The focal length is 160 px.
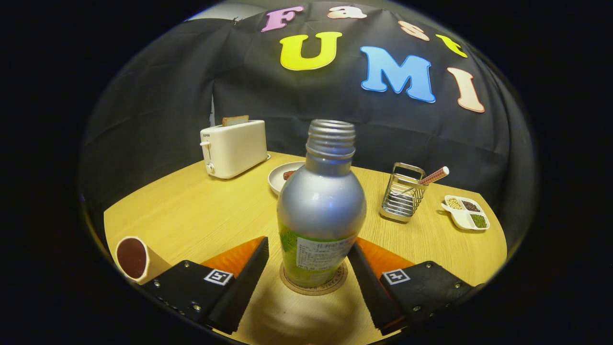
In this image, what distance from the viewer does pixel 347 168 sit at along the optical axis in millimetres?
83

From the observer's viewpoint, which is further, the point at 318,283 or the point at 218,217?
the point at 218,217

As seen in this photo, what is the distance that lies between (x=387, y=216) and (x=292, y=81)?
695 mm

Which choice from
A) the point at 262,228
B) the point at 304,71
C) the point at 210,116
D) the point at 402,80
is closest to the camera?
the point at 262,228

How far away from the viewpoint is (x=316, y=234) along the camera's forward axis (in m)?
0.079

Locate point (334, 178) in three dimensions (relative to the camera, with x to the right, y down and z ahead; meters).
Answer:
(0.013, 0.000, 0.082)

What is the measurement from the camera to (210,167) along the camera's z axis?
1.357 ft

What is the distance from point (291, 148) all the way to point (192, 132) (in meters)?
0.694

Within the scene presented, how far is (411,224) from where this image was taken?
0.796ft

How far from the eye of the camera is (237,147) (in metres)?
0.442

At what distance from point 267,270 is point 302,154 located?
620 millimetres

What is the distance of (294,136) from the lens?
69.9cm

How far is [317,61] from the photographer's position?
0.483 m

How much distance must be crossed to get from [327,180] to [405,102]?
1.970 ft

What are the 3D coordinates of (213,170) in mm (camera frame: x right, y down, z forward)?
(-302, -28, 420)

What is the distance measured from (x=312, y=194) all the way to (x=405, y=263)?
0.291 feet

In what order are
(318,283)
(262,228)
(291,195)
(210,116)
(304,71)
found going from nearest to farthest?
(291,195) < (318,283) < (262,228) < (304,71) < (210,116)

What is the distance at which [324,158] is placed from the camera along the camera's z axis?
77mm

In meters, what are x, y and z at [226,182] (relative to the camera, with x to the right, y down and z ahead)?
(-0.243, 0.012, 0.407)

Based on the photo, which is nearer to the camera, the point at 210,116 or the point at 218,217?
the point at 218,217

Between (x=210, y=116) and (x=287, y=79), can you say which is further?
(x=210, y=116)

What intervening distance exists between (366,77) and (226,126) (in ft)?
1.794

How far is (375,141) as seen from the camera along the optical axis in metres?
0.562
